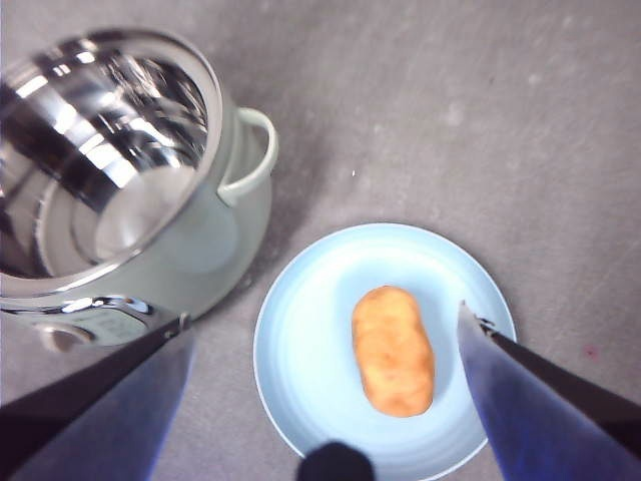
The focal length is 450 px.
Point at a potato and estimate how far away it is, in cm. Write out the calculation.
Pixel: (393, 349)
Edges: (376, 288), (410, 416)
Size in the image = √((410 − 376)² + (416 − 288)²) = 132 px
Physical size ≈ 9.1 cm
Depth = focal length × physical size / size in the image = 450 × 9.1 / 132 = 31.0 cm
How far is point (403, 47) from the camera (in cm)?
50.1
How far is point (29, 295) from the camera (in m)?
0.29
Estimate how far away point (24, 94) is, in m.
0.38
